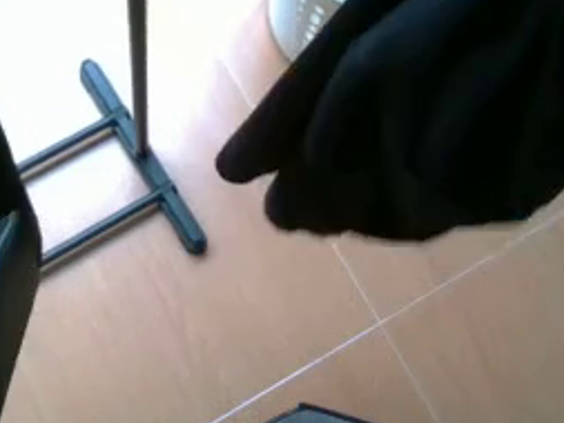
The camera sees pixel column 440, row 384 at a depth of 127.4 centimetres.
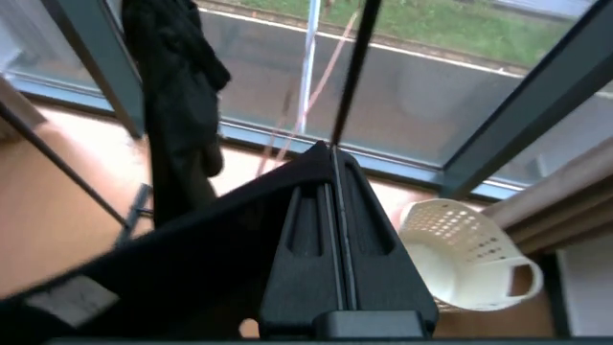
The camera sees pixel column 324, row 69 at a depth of 111.6 centimetres.
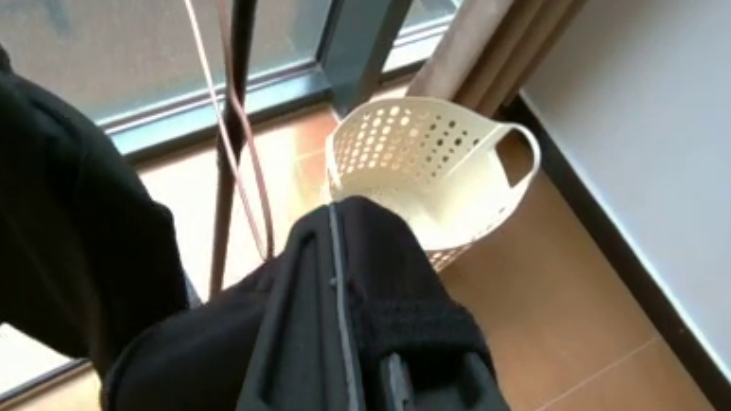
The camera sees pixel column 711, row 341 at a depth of 150.8 centimetres.
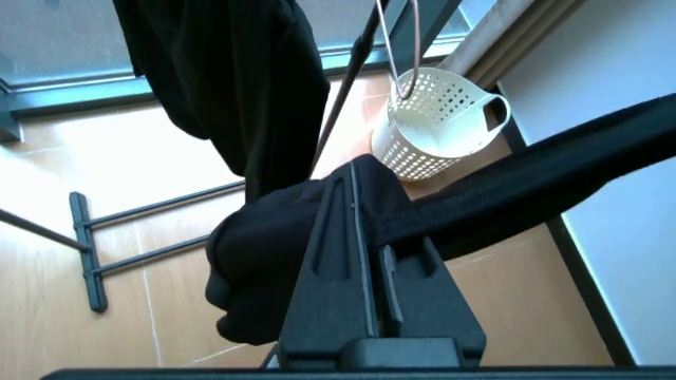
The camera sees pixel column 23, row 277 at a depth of 103.7 centimetres.
